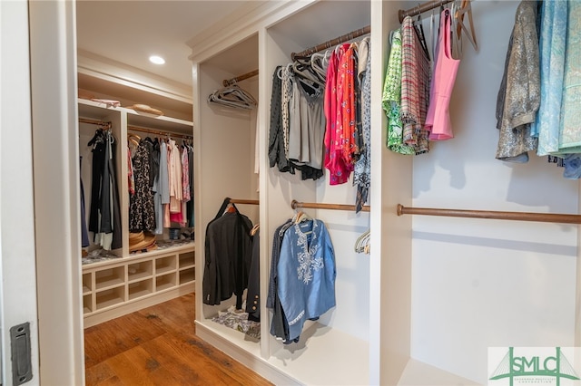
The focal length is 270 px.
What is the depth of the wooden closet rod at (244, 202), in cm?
212.4
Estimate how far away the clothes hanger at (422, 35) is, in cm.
129.1
